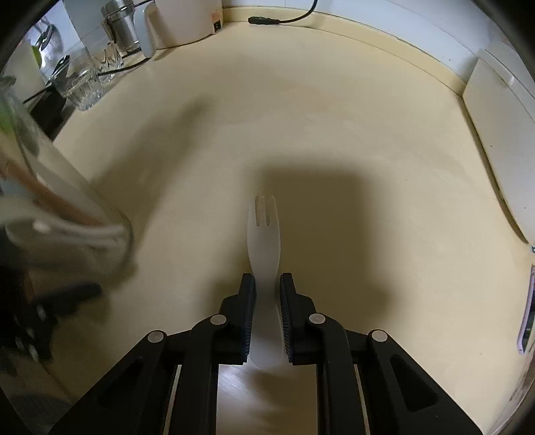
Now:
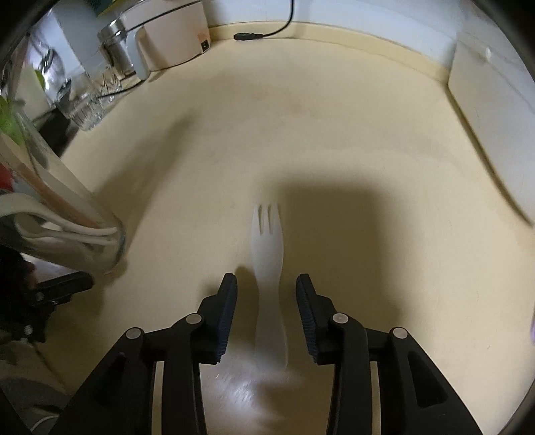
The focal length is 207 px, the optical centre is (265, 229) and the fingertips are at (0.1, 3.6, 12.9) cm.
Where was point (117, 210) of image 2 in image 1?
[121, 204]
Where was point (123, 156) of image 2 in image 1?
[126, 141]
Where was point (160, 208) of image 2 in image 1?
[174, 205]
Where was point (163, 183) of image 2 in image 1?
[174, 176]
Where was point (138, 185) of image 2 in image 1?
[145, 176]
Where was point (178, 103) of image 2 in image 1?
[188, 85]
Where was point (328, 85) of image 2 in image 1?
[347, 83]
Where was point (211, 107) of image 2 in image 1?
[227, 94]
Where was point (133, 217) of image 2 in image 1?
[141, 213]
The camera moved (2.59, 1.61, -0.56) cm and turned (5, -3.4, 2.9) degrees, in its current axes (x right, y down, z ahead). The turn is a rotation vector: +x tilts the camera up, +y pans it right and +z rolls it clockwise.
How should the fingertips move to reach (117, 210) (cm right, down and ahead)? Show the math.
Same point in image 1: (121, 204)
Lens distortion: too large to triangulate
Depth by eye ~ 16.8 cm
Right of the camera ~ -14.8 cm
Down from the camera ~ -1.9 cm
Offset = (right, down, depth) - fingertips = (-14.8, -1.9, 16.8) - (0.1, 3.6, 12.9) = (-14.9, -5.5, 3.9) cm
Between the fingers? no
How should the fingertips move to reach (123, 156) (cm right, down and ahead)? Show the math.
Same point in image 1: (126, 141)
Lens distortion: too large to triangulate
Depth by eye ~ 19.9 cm
Right of the camera ~ -17.5 cm
Down from the camera ~ -9.0 cm
Offset = (right, down, depth) - fingertips = (-17.5, -9.0, 19.9) - (0.1, 3.6, 12.9) = (-17.6, -12.6, 7.0) cm
Between the fingers? no
